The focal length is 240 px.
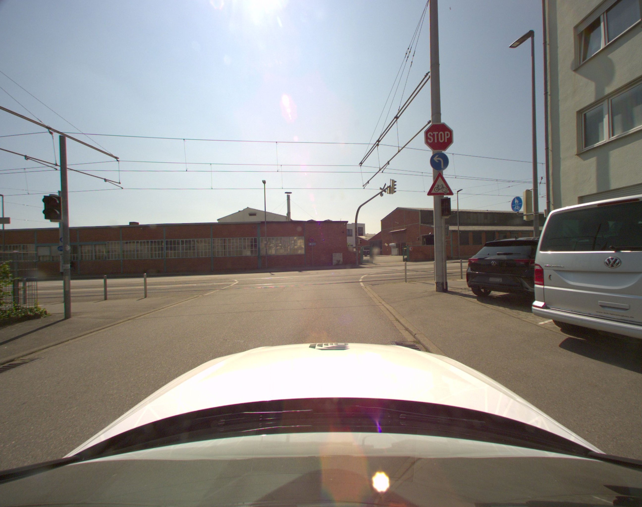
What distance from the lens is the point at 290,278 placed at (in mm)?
13266

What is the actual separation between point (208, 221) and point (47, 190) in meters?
21.5

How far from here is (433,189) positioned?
7490mm

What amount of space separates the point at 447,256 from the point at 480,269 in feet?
96.8

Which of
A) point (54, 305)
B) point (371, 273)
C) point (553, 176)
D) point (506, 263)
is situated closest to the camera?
point (506, 263)

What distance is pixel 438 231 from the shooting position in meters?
31.5

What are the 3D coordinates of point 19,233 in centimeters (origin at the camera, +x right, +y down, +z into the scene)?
(-3443, -210, 2707)

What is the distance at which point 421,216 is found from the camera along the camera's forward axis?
38.4m

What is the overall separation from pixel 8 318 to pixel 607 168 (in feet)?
51.1

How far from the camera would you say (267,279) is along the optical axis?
13349 millimetres

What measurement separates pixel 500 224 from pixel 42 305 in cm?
5421

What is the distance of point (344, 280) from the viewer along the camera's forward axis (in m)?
11.7

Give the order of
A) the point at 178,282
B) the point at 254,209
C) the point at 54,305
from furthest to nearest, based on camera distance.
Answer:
1. the point at 254,209
2. the point at 178,282
3. the point at 54,305

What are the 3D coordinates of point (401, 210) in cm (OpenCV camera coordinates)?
(1380, -755, 4372)

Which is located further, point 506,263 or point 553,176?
point 553,176

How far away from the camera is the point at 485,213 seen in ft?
139

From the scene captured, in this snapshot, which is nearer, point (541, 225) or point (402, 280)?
point (541, 225)

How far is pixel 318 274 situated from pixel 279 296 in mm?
7248

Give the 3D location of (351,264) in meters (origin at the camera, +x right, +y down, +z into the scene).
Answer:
(2.92, 1.38, 26.64)

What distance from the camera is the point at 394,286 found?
30.2ft

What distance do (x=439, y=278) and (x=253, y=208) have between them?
37.2 metres

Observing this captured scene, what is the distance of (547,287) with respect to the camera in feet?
11.4

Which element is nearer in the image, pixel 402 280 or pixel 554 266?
pixel 554 266
